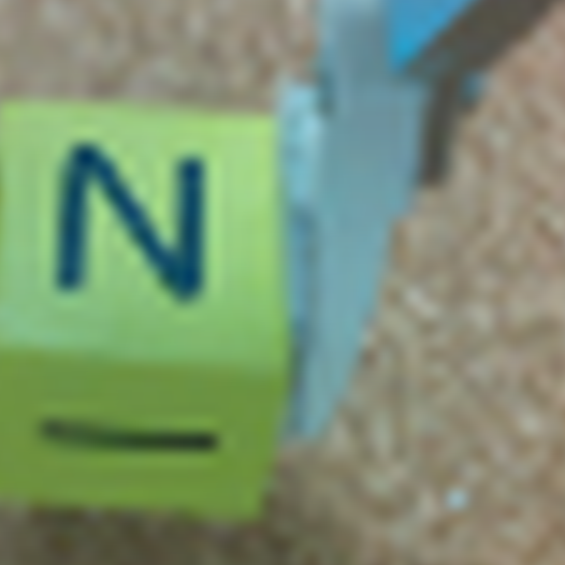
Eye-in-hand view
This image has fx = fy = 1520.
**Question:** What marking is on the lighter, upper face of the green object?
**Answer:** A dark blue letter N

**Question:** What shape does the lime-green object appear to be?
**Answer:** It looks like a cube or box-shaped block.

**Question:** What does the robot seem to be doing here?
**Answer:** It seems to be reaching toward or handling a lettered block.

**Question:** Depth estimate for the yellow block seen at <137, 296>, please.
**Answer:** 17.0 cm.

